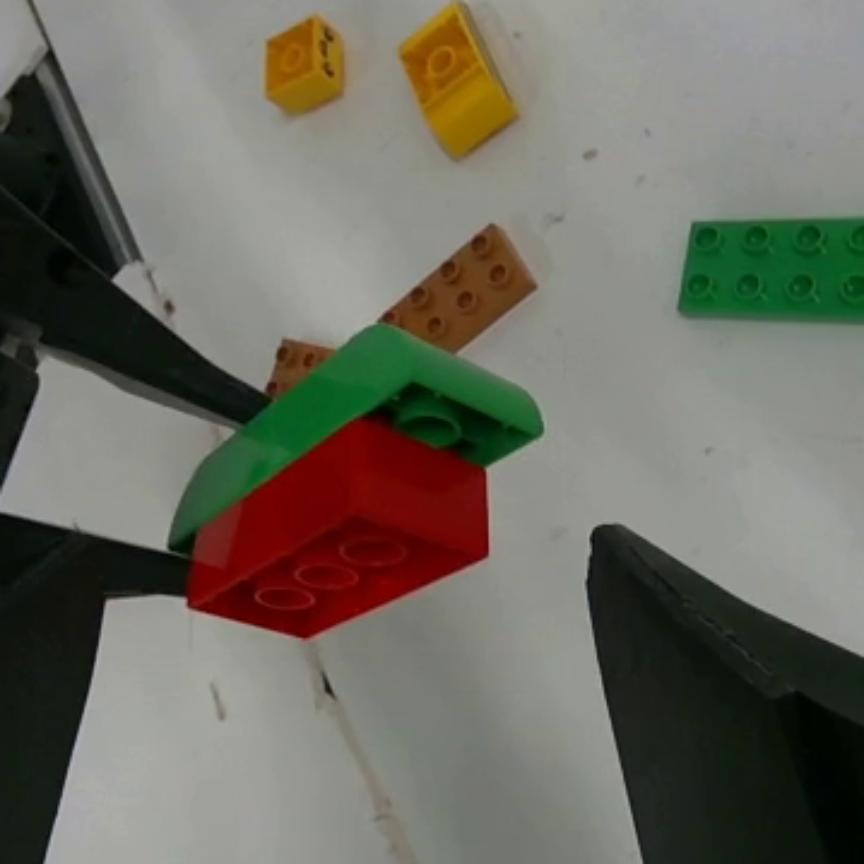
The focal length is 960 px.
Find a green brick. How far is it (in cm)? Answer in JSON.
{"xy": [776, 270], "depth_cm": 30.1}
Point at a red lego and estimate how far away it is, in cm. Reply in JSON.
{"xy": [376, 516], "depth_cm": 16.9}
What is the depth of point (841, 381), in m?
0.291
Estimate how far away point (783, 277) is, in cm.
29.9
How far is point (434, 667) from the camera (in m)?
0.356
